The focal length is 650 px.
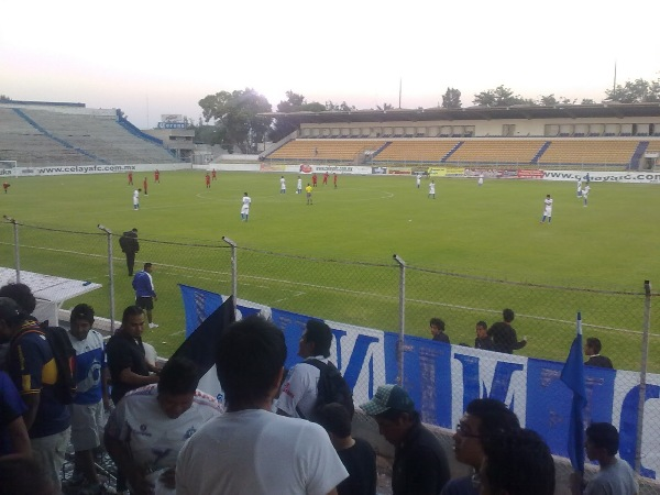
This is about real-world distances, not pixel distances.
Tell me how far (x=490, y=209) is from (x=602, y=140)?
149ft

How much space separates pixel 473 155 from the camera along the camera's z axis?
246 ft

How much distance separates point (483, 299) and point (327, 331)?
383 inches

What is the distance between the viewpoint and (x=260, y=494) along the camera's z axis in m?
2.54

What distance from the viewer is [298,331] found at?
313 inches

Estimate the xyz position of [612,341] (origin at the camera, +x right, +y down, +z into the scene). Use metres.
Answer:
(5.09, 1.70, 11.70)

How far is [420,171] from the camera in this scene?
222 ft

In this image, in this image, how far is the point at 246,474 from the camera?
2.56m

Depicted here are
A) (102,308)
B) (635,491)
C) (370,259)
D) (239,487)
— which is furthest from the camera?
(370,259)

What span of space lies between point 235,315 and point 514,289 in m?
9.25

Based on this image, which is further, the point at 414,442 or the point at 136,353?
the point at 136,353

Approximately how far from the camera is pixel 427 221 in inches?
1147

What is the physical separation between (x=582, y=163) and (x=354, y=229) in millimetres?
46431

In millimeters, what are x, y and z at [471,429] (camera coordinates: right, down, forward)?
(756, 974, 3467)

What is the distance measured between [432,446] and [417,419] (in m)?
0.18

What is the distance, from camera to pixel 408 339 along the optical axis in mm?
7309

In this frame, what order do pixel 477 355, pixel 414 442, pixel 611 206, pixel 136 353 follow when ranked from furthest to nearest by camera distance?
pixel 611 206, pixel 477 355, pixel 136 353, pixel 414 442

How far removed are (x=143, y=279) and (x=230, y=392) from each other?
10.4m

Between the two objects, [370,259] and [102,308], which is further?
[370,259]

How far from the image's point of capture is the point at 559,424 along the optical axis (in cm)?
654

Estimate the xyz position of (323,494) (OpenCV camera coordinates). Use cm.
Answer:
(-2, 98, 258)

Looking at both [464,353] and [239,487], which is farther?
[464,353]

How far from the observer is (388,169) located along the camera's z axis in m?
69.1
